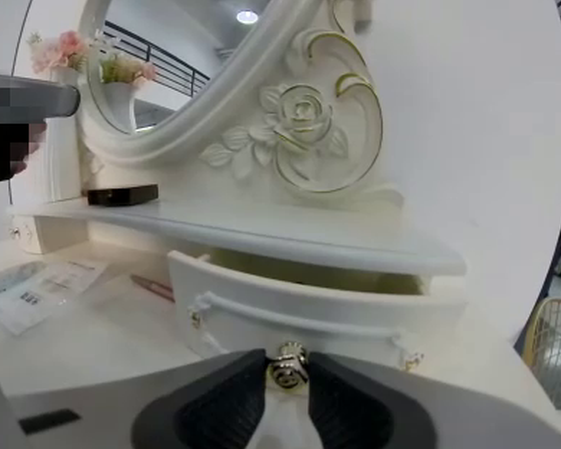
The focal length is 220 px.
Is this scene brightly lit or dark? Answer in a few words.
Brightly lit
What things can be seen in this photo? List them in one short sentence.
A white vanity with an open drawer, a mirror, pink flowers, a small black box, a plastic packet and dark gripper fingers are in view.
Need to know the nearer one: the spot at pixel 252,134 or the spot at pixel 348,262.
the spot at pixel 348,262
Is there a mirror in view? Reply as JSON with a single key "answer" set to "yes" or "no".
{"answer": "yes"}
